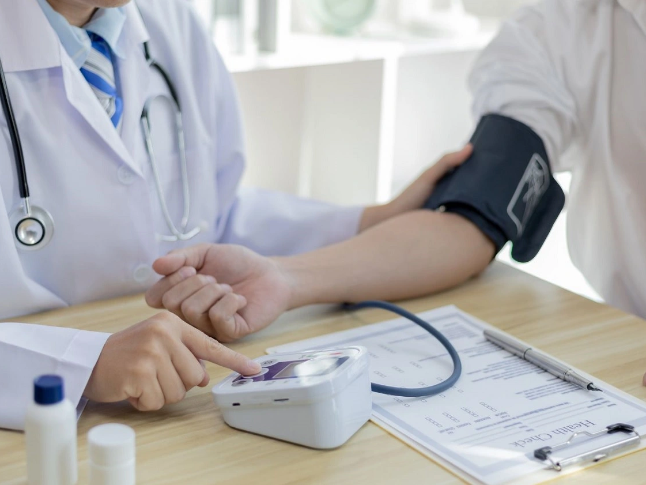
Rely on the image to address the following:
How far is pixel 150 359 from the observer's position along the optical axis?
2.86 feet

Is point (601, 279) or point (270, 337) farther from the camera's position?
point (601, 279)

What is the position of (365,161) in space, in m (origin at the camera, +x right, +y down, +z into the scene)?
(0.12, -0.23, 2.42)

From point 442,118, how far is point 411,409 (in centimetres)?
182

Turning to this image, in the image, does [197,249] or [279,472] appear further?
[197,249]

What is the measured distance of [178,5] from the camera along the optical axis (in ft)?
4.49

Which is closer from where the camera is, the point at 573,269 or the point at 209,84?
the point at 209,84

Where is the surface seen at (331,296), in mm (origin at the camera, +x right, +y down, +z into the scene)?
(12, 76, 1197)

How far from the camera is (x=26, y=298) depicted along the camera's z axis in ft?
3.67

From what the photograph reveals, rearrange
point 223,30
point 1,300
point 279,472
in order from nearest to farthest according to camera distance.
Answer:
point 279,472, point 1,300, point 223,30

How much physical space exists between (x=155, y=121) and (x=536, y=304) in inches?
24.9

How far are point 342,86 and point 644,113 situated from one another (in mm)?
1087

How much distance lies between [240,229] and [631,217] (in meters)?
0.67

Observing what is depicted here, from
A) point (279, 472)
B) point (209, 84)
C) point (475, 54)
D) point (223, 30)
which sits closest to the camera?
point (279, 472)

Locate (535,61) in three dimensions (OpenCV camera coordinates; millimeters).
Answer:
(365, -312, 1459)

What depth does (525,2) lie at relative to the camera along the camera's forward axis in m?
2.85

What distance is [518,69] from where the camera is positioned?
4.76 ft

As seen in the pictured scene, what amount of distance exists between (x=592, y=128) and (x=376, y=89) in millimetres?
942

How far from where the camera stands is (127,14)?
1.24 metres

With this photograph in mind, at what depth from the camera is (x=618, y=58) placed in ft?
4.70

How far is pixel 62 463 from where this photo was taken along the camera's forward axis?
72 cm

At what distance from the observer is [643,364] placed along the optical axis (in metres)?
1.06

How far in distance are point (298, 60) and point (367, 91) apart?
244 mm
